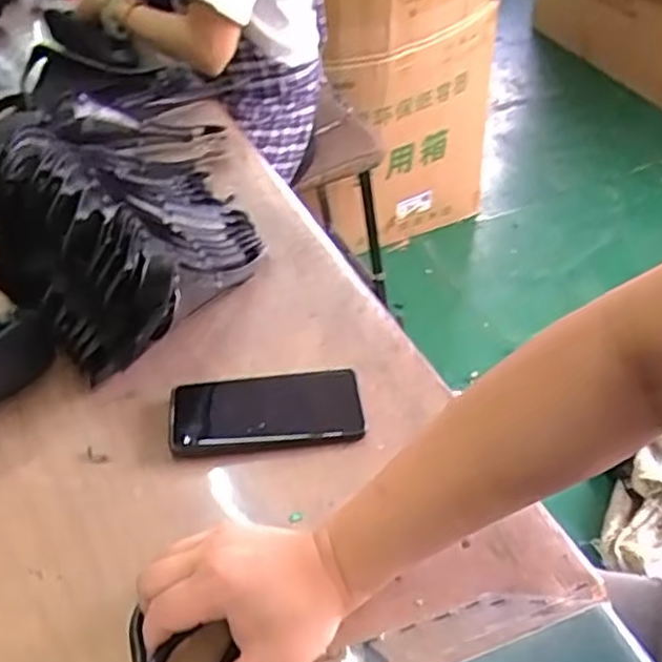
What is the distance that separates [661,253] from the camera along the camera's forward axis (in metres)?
2.004

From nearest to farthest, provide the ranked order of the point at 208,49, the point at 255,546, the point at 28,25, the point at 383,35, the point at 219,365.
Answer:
the point at 255,546 < the point at 219,365 < the point at 208,49 < the point at 28,25 < the point at 383,35

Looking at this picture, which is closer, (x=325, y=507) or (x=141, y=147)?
(x=325, y=507)

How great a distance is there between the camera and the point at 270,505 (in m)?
0.535

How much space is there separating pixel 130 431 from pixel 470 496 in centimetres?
30.7

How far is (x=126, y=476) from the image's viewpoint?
54.8 cm

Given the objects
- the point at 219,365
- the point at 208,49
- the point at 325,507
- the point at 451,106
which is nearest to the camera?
the point at 325,507

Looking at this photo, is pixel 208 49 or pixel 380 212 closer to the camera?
pixel 208 49

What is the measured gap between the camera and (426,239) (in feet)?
6.719

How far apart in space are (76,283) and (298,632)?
1.158 ft

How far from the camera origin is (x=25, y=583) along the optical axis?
1.566 feet

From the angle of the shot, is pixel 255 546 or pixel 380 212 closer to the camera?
pixel 255 546

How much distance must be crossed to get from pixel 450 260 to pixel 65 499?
5.094 ft

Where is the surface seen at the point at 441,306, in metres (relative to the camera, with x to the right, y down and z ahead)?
(0.279, -0.057, 1.832)

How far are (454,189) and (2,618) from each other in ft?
5.664

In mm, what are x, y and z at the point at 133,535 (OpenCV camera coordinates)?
(-153, 159, 512)

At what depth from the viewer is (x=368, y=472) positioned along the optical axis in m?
0.548

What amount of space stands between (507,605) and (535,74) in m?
2.292

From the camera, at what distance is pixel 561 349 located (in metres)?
0.398

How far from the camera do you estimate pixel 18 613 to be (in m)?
0.461

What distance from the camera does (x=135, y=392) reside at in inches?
24.15

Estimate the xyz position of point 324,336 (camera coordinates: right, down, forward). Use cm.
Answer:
(-0.8, 0.7, 66.2)

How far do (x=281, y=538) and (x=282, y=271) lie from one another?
13.84 inches
